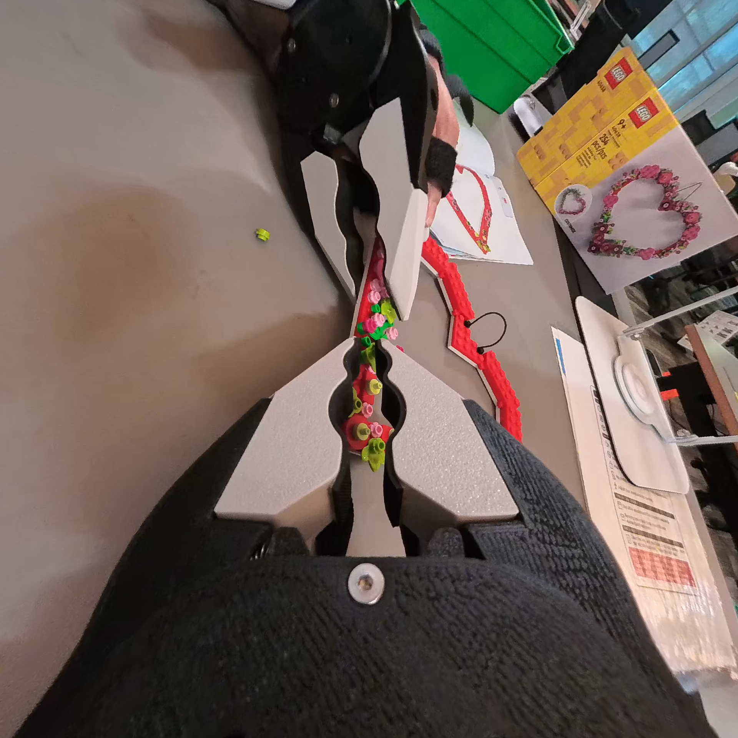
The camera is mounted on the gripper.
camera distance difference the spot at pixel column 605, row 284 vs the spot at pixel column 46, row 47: 298 mm.
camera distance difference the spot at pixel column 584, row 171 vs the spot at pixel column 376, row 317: 239 mm.
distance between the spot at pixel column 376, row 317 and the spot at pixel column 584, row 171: 431 mm.
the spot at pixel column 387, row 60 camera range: 141 mm.
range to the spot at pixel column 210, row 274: 156 mm.
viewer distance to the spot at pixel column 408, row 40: 134 mm.
